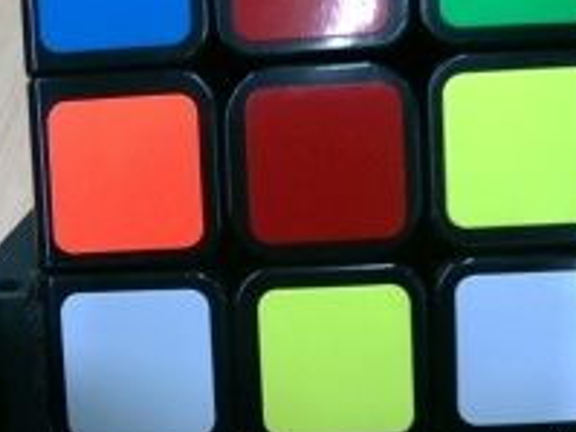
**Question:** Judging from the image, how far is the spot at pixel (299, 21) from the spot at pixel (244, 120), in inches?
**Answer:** 0.5

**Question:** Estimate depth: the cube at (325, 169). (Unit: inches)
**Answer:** 2.8

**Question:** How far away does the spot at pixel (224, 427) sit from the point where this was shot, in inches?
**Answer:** 2.8

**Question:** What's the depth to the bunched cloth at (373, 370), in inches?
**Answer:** no bunched cloth visible

